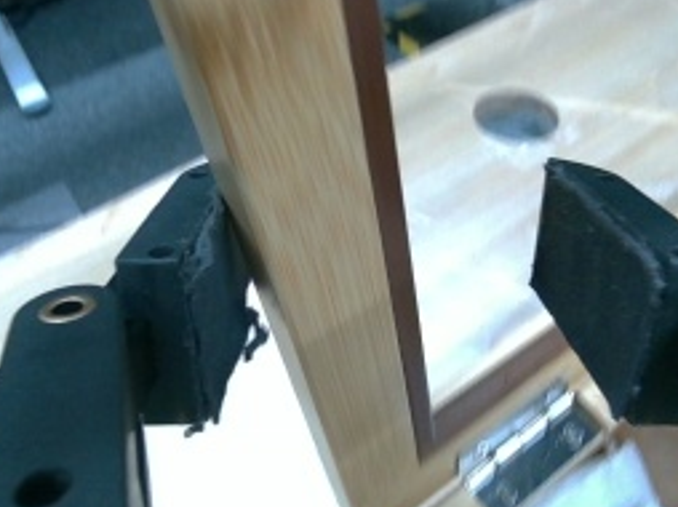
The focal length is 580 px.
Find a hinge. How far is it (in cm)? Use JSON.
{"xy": [553, 430], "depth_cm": 14.8}
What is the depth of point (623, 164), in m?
0.316
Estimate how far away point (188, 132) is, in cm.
137.4
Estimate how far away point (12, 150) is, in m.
1.347
